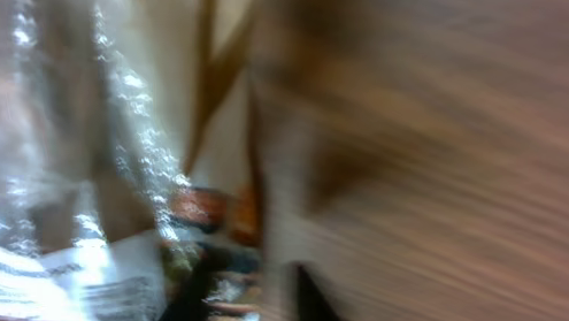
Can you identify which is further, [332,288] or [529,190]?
[332,288]

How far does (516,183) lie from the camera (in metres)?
0.093

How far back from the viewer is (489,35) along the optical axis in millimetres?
76

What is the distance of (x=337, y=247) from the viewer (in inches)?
4.39

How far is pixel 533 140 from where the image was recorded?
0.283ft

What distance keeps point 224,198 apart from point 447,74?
0.215ft

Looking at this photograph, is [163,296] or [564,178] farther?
[163,296]

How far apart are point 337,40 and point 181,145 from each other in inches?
1.96

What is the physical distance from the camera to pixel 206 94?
0.092m

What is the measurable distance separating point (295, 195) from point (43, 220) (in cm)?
8.5

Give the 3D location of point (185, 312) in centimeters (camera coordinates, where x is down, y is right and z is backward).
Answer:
(2.6, -1.7, -6.5)

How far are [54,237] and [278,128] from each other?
8.8 centimetres

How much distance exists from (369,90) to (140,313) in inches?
4.06

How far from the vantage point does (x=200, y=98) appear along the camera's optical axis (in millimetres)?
92

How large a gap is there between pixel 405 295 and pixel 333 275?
0.073 feet

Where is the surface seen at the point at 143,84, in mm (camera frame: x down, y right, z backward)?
(-20, -36, -93)

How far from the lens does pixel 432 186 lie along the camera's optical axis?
9.6 cm

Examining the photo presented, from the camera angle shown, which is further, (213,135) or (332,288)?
(332,288)

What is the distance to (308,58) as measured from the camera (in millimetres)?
83

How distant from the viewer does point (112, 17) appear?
0.085m

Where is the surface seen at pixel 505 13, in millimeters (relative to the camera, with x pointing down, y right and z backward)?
(-29, 43, -73)
